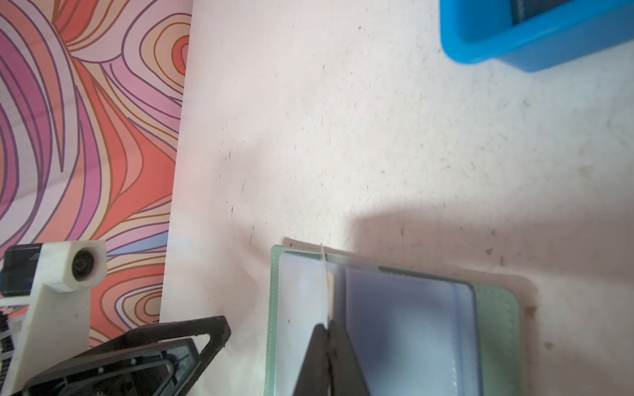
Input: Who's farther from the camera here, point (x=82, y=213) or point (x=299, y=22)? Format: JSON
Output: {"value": "point (x=82, y=213)"}
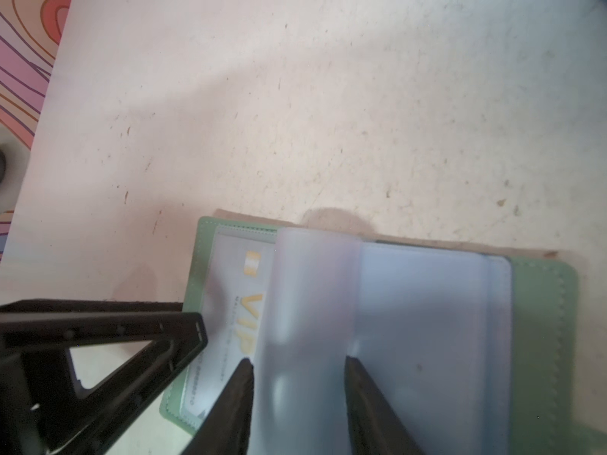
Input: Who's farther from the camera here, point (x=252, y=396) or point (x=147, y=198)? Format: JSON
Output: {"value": "point (x=147, y=198)"}
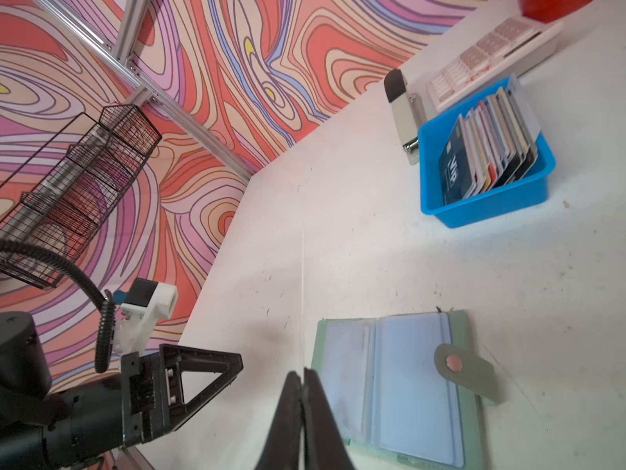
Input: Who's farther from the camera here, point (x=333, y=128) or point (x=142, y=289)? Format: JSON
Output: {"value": "point (x=333, y=128)"}
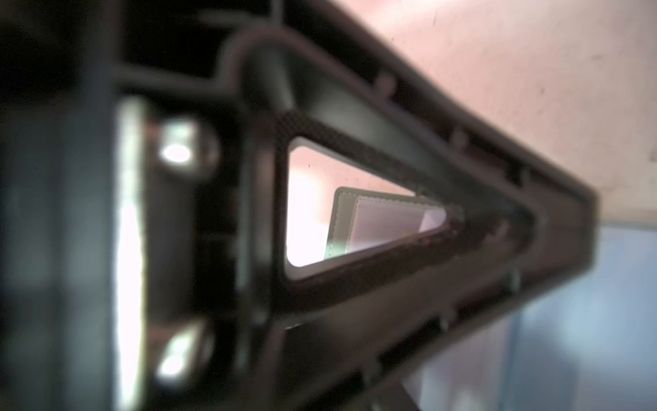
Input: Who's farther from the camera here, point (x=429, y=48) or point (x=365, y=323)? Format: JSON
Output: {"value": "point (x=429, y=48)"}
